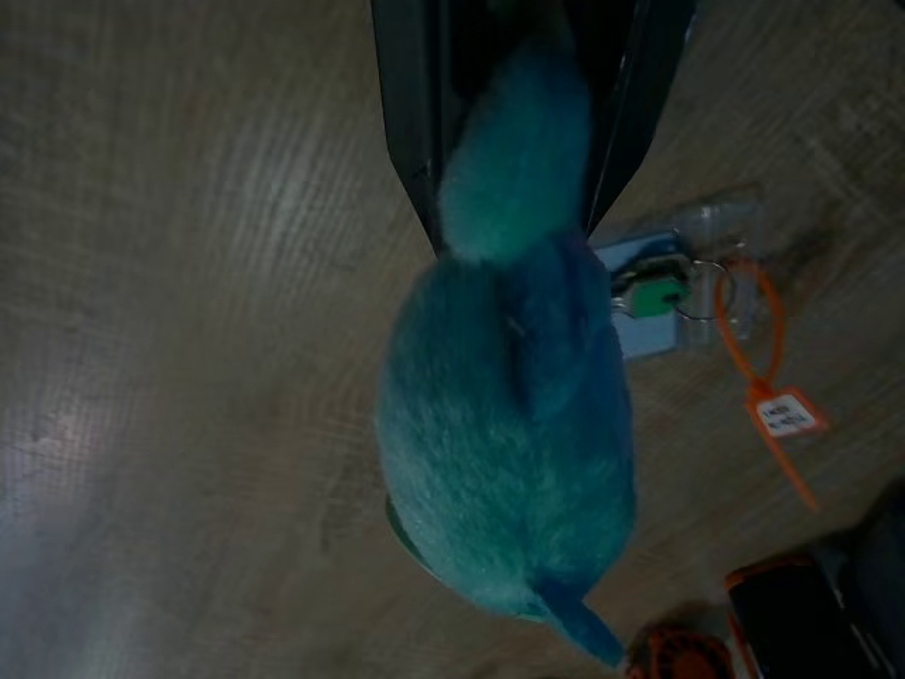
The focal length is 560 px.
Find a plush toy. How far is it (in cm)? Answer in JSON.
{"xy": [504, 409], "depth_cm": 7.1}
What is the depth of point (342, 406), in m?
0.215
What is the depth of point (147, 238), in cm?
15.7
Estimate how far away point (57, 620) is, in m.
0.348
